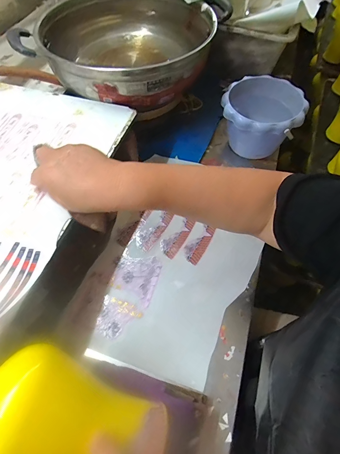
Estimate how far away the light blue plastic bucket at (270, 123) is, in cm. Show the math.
Edge pixels: (221, 105), (309, 105)
Physical span ≈ 18.8 cm
Span in pixels = 309 - 221 = 88 px
Focal length ≈ 280 px
Distance = focal length * physical span / span in pixels = 280 * 18.8 / 88 = 59.8 cm
